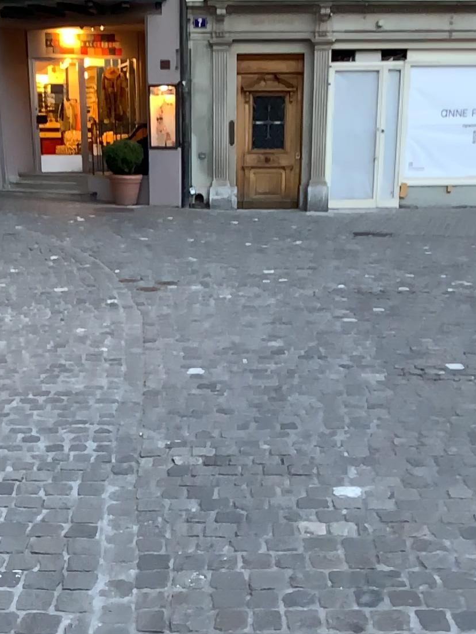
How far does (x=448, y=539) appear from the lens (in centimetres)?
284

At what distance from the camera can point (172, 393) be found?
4394mm

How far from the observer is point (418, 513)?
304cm

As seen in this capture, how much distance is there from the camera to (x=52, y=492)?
3.22 metres

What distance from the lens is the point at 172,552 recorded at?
2.78m

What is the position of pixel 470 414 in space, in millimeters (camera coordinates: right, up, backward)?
(1029, -436, -4083)

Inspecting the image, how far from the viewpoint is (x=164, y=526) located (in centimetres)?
297

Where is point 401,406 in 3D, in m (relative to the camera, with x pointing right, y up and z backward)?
(0.75, -0.41, -4.21)

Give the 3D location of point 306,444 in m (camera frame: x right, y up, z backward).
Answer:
(0.28, -0.52, -3.71)

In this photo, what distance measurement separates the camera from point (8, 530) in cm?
290

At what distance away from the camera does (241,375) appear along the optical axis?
468 cm

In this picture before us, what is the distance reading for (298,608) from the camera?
2443mm
